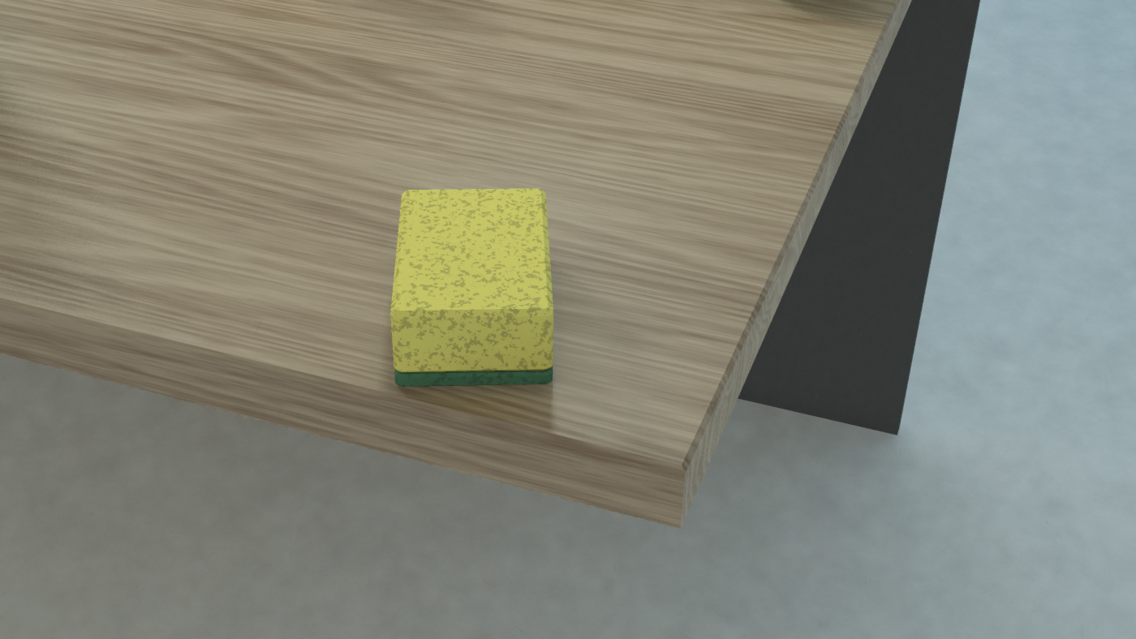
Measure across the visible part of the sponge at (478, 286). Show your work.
Real size ≈ 5.9 cm
Edges: (393, 288), (551, 285)
Apparent size = √((551 − 393)² + (288 − 285)²) = 158 px
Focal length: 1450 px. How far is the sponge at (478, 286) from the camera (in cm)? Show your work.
Distance from the camera = focal length × real size / apparent size = 1450 × 5.9 / 158 = 54.1 cm
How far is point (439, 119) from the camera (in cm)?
72.0
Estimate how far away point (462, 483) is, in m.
1.762
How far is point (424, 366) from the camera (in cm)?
53.7
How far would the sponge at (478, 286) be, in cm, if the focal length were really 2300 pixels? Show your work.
Distance from the camera = focal length × real size / apparent size = 2300 × 5.9 / 158 = 85.9 cm
